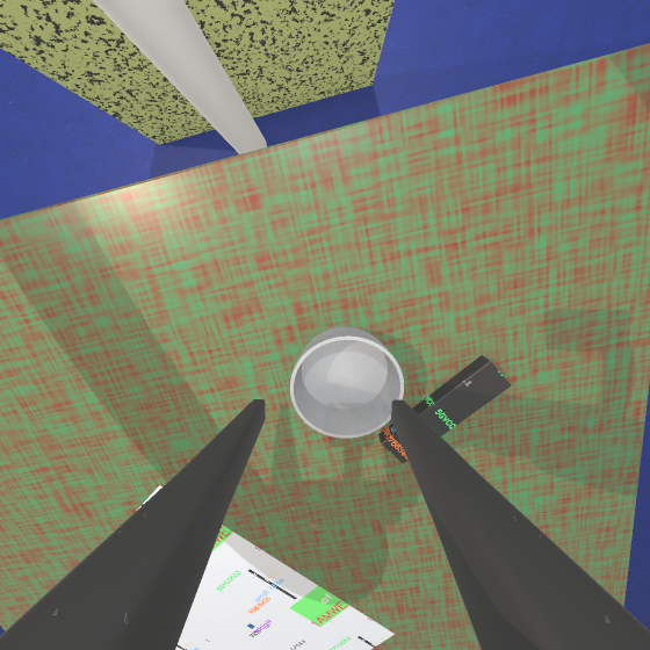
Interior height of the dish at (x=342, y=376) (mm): 27 mm
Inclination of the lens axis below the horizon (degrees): 74°
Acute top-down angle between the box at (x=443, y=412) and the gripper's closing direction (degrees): 44°
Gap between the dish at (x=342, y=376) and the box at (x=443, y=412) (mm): 27 mm
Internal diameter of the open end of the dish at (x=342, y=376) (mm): 68 mm
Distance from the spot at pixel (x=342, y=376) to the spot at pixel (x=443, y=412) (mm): 79 mm
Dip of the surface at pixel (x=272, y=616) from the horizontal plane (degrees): 0°
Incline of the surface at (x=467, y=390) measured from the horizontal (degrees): 0°
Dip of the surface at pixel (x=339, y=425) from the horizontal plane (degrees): 86°
